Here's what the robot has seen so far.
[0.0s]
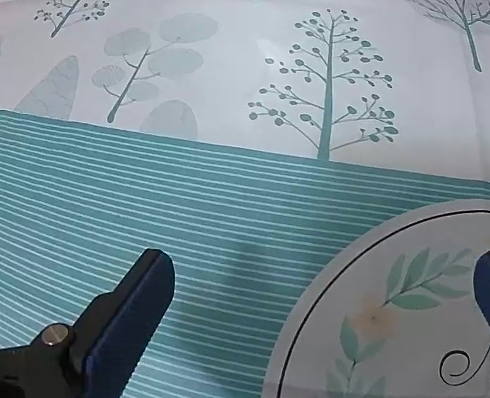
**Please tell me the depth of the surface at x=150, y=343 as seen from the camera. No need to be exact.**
approximately 16 cm

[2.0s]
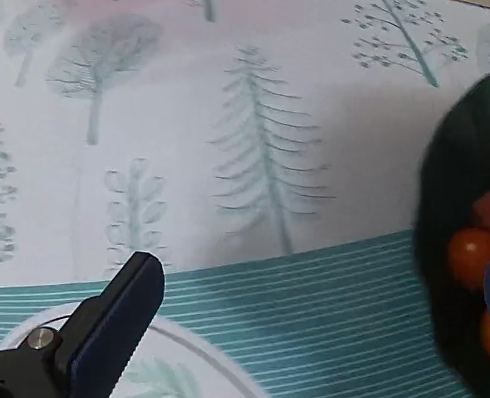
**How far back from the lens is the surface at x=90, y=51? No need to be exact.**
approximately 27 cm

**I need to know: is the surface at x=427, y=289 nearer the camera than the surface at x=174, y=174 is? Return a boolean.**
true

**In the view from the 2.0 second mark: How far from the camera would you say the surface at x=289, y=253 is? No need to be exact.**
approximately 19 cm

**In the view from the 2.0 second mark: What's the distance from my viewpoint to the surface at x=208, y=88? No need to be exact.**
approximately 24 cm

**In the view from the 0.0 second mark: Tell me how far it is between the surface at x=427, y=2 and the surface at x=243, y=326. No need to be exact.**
approximately 26 cm

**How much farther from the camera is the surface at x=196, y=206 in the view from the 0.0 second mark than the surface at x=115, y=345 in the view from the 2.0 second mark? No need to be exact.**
10 cm

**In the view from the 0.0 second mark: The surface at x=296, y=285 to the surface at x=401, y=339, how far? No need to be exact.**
approximately 5 cm

